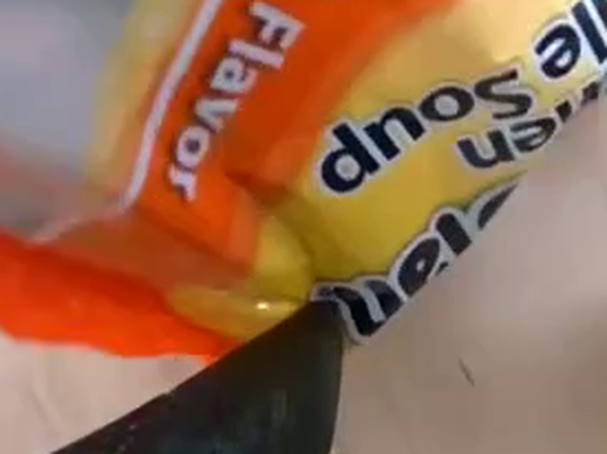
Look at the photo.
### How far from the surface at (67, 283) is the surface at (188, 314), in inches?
0.7 inches

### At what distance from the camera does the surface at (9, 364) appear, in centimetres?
12.8 centimetres

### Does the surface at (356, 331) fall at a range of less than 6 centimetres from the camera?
no

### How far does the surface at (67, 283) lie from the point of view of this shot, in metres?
0.102 metres

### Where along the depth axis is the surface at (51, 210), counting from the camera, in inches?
3.5 inches

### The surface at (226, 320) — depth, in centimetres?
11.0 centimetres

